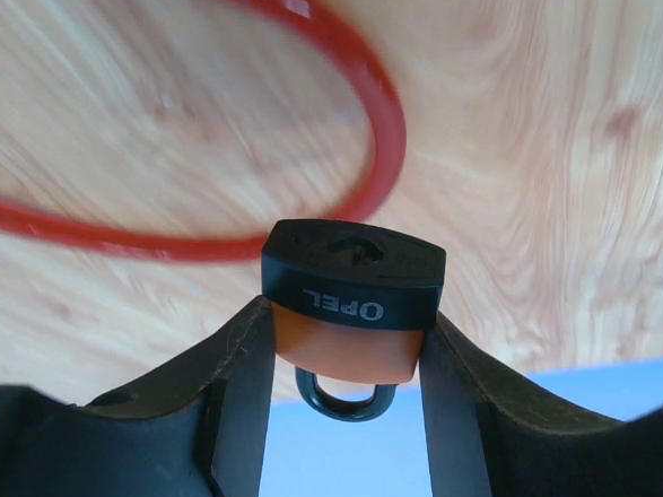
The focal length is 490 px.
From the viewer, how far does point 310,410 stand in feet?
1.865

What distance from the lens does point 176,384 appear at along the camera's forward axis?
0.080 meters

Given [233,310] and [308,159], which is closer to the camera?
[308,159]

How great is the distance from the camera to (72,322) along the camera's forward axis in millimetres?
361

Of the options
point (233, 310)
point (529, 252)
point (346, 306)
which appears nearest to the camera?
point (346, 306)

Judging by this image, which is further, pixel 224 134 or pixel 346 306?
pixel 224 134

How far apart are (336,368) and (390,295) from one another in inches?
1.15

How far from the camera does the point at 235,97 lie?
0.585ft

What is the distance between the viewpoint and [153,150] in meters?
0.203

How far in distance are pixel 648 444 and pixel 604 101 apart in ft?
0.575

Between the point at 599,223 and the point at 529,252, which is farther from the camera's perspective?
the point at 529,252

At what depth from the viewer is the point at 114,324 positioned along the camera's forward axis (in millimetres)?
364

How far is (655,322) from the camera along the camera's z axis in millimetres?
361

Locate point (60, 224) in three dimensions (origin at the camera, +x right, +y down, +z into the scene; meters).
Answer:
(-0.134, -0.012, 0.245)

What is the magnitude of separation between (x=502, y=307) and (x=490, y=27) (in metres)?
0.227

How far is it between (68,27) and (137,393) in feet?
0.433

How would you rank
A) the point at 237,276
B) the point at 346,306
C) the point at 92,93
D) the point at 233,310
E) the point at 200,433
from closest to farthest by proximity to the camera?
the point at 200,433 → the point at 346,306 → the point at 92,93 → the point at 237,276 → the point at 233,310

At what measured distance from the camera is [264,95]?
17.7 cm

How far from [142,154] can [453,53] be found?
0.129 meters

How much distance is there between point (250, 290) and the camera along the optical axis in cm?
31.4

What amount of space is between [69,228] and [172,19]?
5.45 inches

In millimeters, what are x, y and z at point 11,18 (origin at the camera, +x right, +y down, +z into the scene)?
(-98, -70, 152)

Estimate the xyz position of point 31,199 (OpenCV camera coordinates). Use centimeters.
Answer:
(-14.0, -2.3, 23.1)
